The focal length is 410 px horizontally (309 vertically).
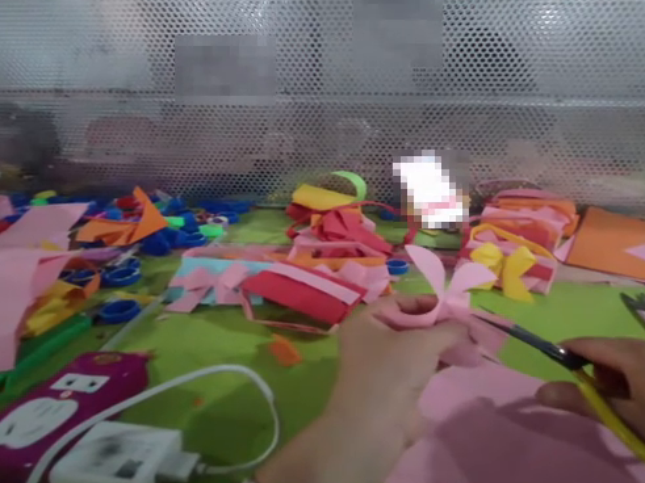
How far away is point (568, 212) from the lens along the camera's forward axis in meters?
0.565

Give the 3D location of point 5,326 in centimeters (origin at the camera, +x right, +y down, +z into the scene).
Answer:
(-25.0, 8.4, 39.9)

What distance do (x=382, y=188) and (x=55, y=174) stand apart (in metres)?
0.698

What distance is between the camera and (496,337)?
0.295m

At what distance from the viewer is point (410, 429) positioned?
0.241m

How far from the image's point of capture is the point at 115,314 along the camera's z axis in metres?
0.473

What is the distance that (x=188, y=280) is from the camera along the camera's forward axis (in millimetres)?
503

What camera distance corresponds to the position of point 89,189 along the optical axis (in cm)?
89.6

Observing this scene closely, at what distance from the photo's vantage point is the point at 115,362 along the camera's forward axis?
36.4 centimetres

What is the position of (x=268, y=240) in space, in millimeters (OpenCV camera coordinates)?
(-76, -8, 656)

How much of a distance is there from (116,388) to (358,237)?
305 mm

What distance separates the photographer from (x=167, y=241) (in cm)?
62.8

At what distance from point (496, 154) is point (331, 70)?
0.638m

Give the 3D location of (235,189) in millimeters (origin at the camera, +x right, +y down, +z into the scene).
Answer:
(-171, -143, 857)

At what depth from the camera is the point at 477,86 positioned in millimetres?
1002
